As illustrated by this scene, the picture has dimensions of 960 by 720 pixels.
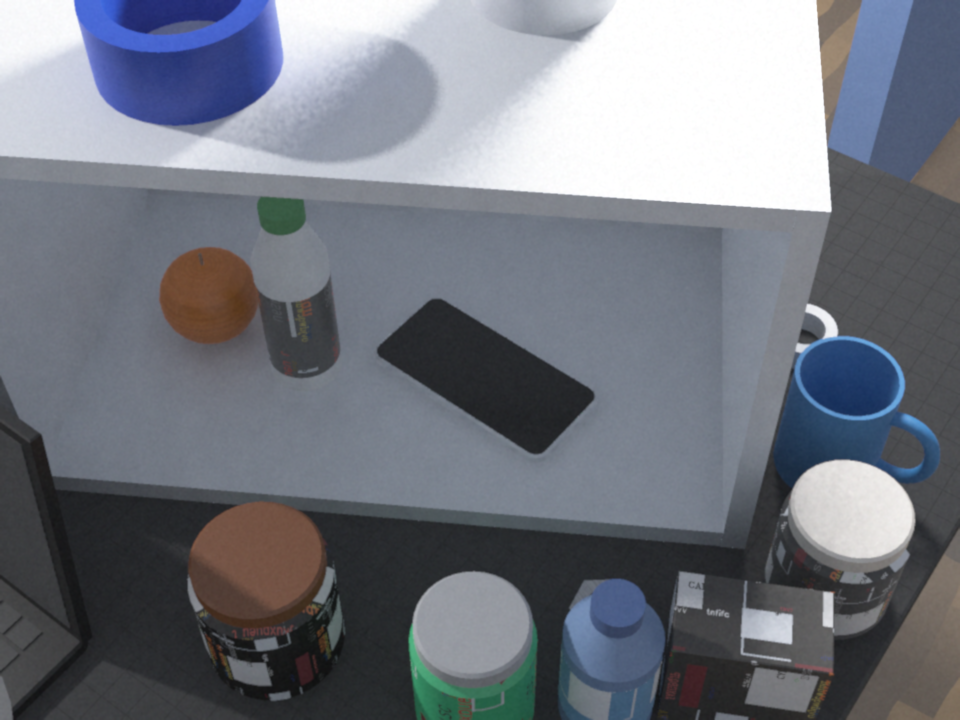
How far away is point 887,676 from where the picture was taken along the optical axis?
1611 mm

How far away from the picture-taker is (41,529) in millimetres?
805

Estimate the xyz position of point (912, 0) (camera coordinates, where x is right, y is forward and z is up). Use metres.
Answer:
(0.505, 1.636, 0.420)

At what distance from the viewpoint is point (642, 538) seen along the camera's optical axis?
93.5 centimetres

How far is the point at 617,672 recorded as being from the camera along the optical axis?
776 millimetres

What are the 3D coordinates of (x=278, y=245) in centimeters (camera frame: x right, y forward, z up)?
(-12.9, 89.9, 7.4)

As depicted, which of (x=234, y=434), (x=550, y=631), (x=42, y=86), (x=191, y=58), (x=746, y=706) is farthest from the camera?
(x=234, y=434)

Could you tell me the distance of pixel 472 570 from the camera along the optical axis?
0.922m

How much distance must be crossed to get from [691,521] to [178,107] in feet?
1.407

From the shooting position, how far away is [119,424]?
0.981 meters

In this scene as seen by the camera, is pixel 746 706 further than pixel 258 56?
Yes

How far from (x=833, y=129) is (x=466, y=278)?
0.929 m

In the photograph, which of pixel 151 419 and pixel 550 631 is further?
pixel 151 419

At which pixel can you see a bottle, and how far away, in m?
(610, 655), 0.773 m

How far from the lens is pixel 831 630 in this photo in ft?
2.600

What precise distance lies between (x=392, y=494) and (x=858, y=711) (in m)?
0.863

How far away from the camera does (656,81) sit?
756mm

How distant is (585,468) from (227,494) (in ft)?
0.799
